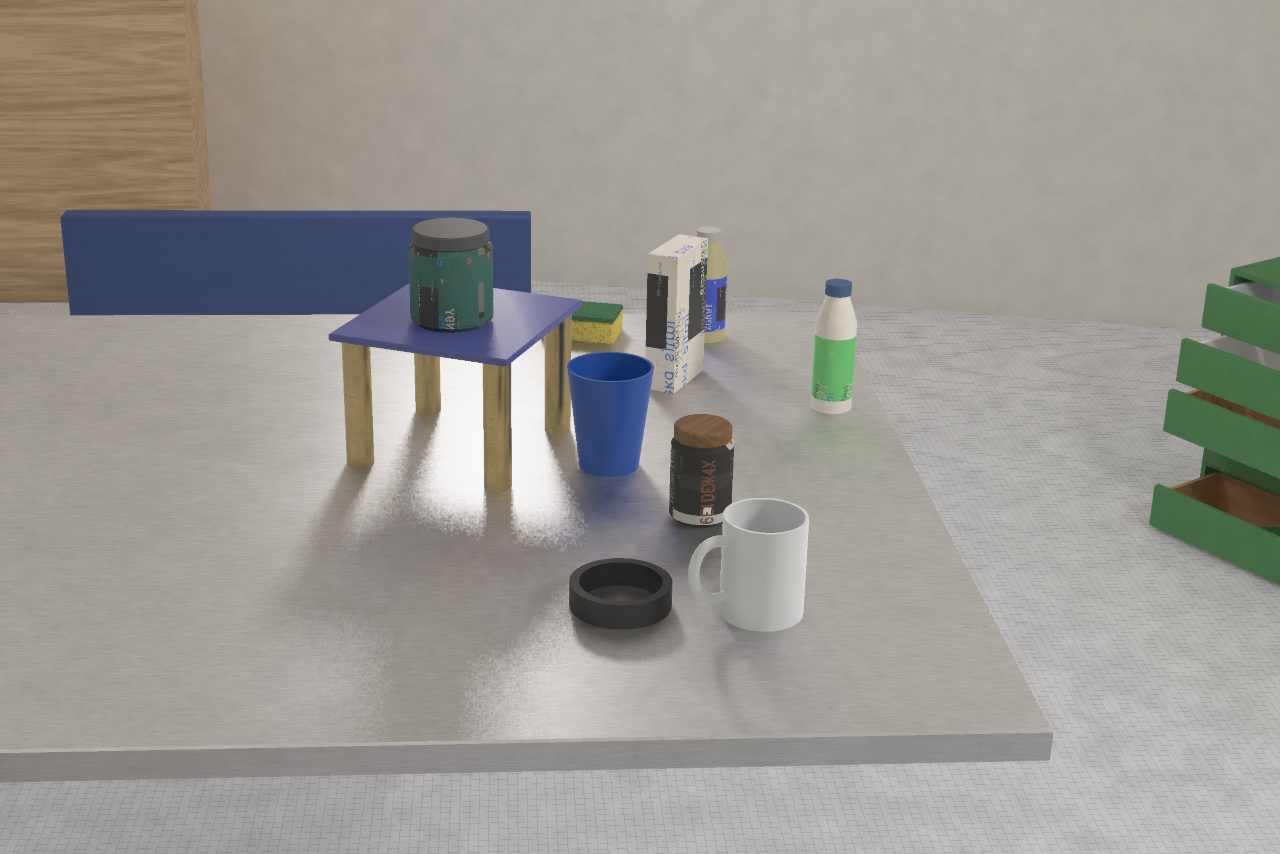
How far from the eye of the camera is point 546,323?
1.916 m

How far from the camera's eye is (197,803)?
2418 millimetres

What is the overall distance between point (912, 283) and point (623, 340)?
7.151 feet

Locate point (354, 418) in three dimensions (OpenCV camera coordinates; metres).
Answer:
(-0.298, -0.009, 1.906)

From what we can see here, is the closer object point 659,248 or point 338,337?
point 338,337

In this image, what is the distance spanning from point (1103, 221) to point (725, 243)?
35.02 inches

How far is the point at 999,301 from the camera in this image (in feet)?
14.286

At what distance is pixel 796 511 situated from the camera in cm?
163.4

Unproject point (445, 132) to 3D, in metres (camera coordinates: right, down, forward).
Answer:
(-0.473, -0.717, 4.437)

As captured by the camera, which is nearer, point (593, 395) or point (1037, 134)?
point (593, 395)

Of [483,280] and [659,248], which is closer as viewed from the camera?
[483,280]

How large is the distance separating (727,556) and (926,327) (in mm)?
2749

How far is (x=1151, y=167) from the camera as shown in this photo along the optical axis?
417.5 centimetres

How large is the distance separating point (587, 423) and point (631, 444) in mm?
53

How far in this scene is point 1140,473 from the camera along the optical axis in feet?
11.490

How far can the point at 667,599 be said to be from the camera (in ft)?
5.352

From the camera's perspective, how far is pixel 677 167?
4.369 m
